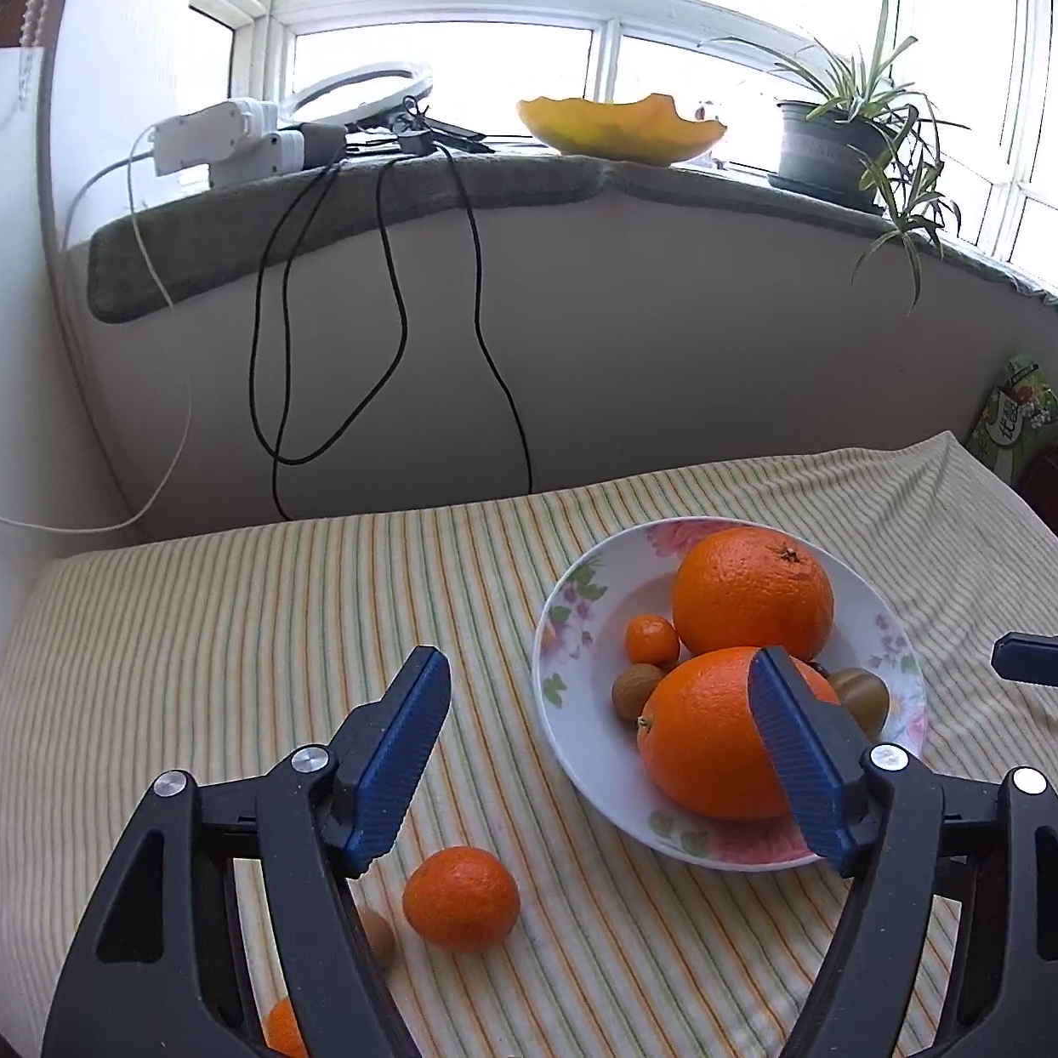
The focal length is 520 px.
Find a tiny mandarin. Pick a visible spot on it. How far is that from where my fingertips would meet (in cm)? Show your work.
Where the fingertips would meet: at (598, 653), depth ≈ 13.1 cm
Tiny mandarin: at (653, 639), depth ≈ 21.7 cm
Ahead = object depth - fingertip depth = 21.7 - 13.1 = 8.6 cm
Right of the fingertips ≈ 2.3 cm
Down from the fingertips ≈ 1.7 cm
Total distance = √(ahead² + right² + down²) = √(8.6² + 2.3² + 1.7²) = 9.1 cm
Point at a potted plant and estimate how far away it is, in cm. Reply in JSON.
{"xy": [840, 149], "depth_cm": 40.2}
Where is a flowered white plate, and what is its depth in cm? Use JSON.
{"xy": [560, 634], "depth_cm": 21.1}
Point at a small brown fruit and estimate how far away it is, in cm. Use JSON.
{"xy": [377, 935], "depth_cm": 11.9}
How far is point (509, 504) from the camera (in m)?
0.309
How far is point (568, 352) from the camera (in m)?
0.423
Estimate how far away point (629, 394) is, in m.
0.473
